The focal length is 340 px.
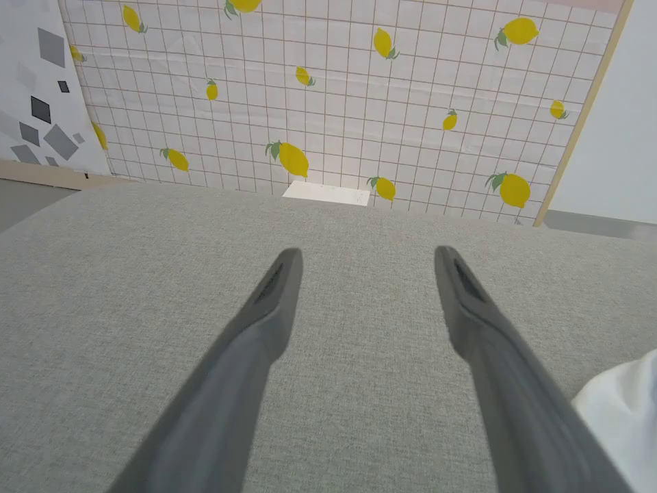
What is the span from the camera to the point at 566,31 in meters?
0.601

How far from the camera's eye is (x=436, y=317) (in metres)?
0.260

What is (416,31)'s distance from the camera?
66.0 centimetres

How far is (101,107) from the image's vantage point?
903mm

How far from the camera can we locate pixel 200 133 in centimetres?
89.2

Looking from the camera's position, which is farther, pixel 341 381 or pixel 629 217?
pixel 629 217

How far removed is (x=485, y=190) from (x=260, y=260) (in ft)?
2.289

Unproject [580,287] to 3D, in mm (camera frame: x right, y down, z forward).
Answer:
(236, 39, 296)

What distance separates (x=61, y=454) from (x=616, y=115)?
1.212m

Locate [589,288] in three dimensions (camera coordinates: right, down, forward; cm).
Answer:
(24.4, 4.0, 29.4)

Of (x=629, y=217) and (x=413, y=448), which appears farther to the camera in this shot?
(x=629, y=217)

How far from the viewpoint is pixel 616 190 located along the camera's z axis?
93.6 centimetres

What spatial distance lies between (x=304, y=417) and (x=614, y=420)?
188mm

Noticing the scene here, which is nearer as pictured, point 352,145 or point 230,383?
point 230,383

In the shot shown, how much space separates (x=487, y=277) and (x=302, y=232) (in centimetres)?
18.8

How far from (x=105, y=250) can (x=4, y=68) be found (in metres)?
0.967

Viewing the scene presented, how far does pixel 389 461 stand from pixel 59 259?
0.324 m

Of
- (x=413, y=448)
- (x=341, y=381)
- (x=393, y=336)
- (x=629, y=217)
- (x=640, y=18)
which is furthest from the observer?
(x=629, y=217)

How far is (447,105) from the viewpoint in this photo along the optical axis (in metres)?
0.726

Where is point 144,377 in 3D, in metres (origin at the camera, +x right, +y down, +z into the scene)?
(-0.113, 0.081, 0.217)

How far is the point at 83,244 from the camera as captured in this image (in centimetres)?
33.7

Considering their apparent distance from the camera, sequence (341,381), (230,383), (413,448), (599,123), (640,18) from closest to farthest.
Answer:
(230,383) → (413,448) → (341,381) → (640,18) → (599,123)

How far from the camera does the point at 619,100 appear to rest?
801 mm
